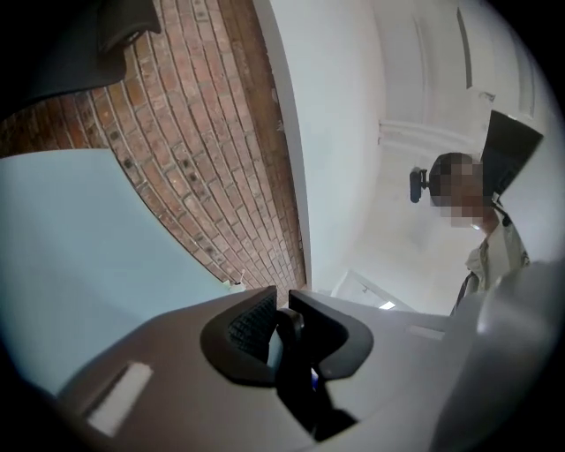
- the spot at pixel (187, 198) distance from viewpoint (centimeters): 46
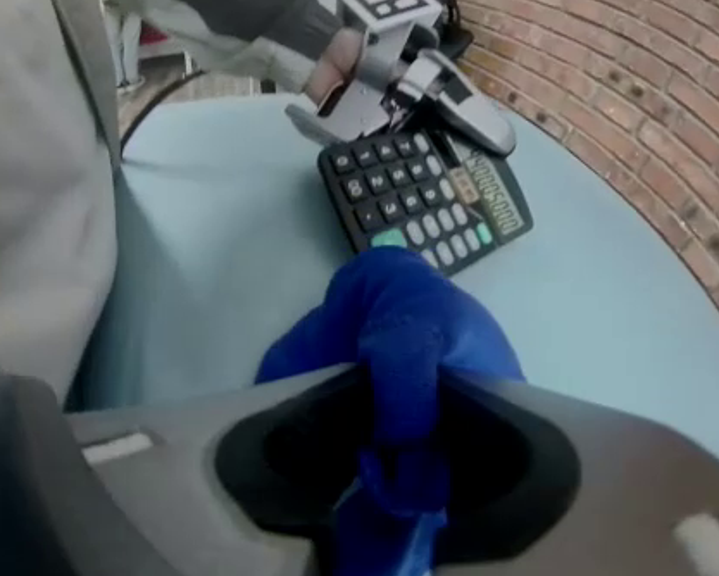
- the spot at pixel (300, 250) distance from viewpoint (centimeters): 20
